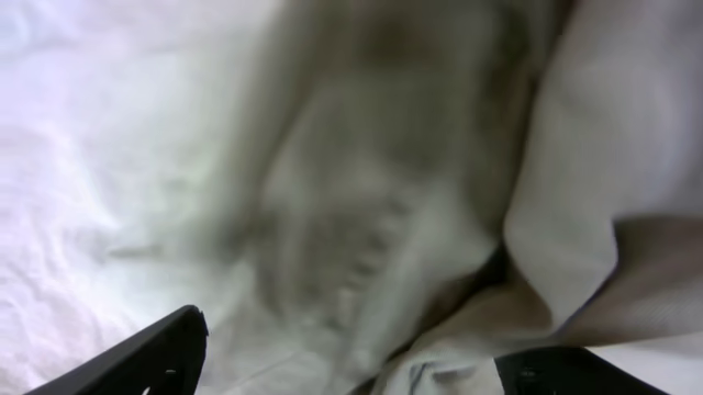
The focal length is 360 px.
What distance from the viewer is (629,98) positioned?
0.244ft

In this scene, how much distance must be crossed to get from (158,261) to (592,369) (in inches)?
5.47

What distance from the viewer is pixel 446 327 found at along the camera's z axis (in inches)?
4.32

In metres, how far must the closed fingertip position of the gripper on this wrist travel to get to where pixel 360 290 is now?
0.03

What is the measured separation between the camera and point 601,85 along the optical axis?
76mm

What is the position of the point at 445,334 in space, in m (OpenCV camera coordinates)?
(0.030, 0.042, 0.108)

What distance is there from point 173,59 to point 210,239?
0.06 metres

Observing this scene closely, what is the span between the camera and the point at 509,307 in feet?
0.32

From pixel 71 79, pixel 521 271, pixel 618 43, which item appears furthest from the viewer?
pixel 71 79

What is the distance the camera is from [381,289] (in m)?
0.12

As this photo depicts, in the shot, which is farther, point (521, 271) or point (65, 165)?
point (65, 165)

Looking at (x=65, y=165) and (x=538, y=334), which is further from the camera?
(x=65, y=165)

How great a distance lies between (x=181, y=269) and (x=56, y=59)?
0.08m

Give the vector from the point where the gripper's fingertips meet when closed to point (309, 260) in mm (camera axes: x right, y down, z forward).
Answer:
(-13, -13, 28)

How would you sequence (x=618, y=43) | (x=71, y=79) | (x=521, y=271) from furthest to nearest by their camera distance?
(x=71, y=79) → (x=521, y=271) → (x=618, y=43)

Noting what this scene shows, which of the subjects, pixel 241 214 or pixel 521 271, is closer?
pixel 521 271

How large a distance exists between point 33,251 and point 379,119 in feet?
0.50

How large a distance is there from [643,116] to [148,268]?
162 millimetres

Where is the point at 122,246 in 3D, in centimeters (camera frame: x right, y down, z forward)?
(-8.8, 2.0, 13.8)

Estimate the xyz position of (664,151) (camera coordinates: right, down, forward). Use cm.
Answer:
(6.8, -0.9, 7.6)

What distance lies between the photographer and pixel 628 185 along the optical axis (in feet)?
0.26

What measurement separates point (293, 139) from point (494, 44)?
6.2 centimetres

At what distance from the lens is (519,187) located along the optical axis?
94 millimetres

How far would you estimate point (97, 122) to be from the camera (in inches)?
4.75

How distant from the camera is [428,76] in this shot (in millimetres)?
96

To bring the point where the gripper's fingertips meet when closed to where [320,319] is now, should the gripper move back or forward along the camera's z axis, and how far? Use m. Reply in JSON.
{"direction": "forward", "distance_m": 0.035}

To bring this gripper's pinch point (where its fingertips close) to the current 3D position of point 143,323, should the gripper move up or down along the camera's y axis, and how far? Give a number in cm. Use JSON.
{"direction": "down", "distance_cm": 2.0}
